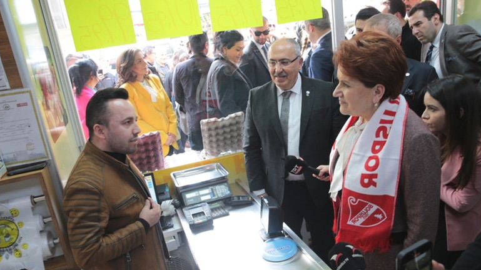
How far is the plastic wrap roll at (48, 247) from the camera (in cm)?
174.6
